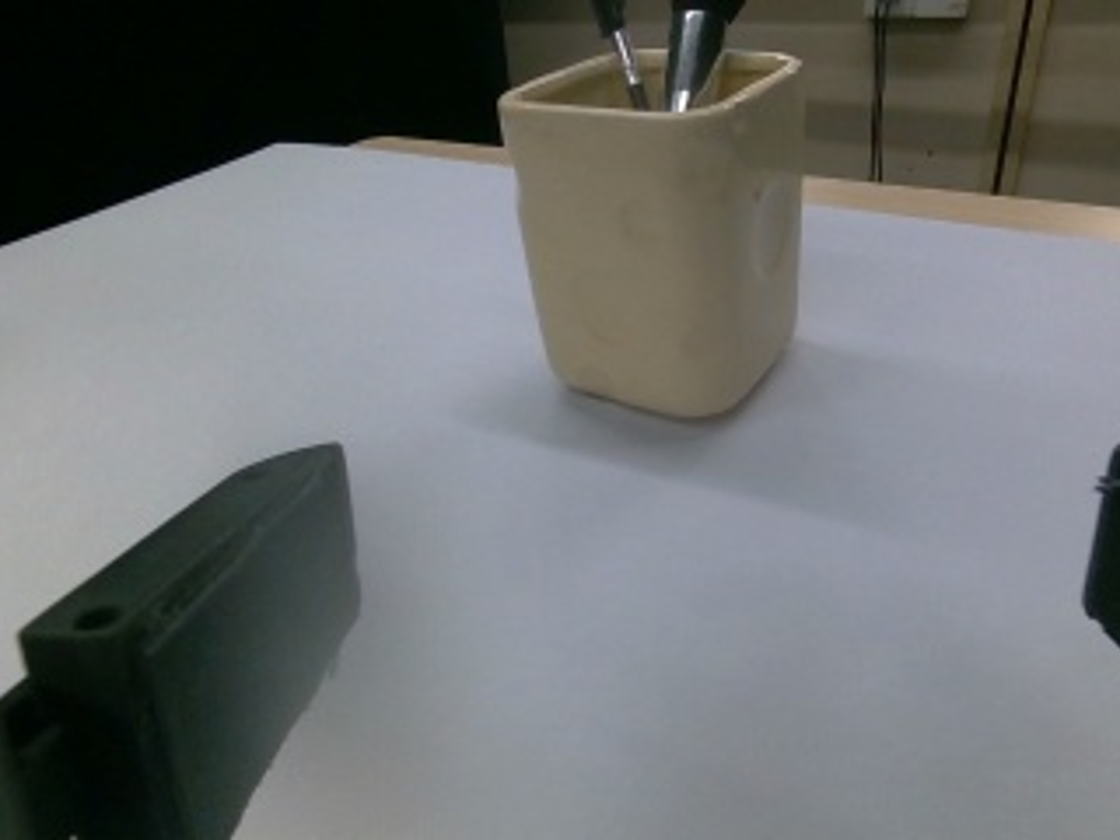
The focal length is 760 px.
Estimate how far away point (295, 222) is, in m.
0.480
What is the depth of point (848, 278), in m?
0.355
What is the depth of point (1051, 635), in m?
0.188
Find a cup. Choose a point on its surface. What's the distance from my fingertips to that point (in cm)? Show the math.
Where the fingertips would meet: at (710, 462), depth ~ 11.2 cm
Cup: at (663, 225), depth ~ 22.4 cm
Forward = object depth - fingertip depth = 22.4 - 11.2 = 11.2 cm
Right of the fingertips ~ -0.5 cm
Down from the fingertips ~ -6.3 cm
Distance = sqrt(forward**2 + right**2 + down**2) = sqrt(11.2**2 + (-0.5)**2 + (-6.3)**2) = 12.9 cm
